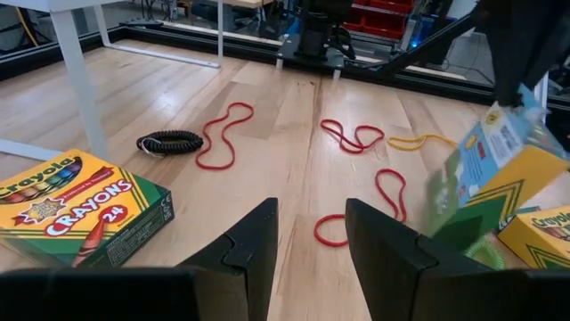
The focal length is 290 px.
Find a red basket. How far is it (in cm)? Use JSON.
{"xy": [385, 25], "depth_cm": 347.1}
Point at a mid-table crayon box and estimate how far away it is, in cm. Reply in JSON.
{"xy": [84, 210], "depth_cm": 17.7}
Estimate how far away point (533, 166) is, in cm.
15.8
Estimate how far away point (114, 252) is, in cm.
17.0
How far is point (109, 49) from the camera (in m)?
0.497
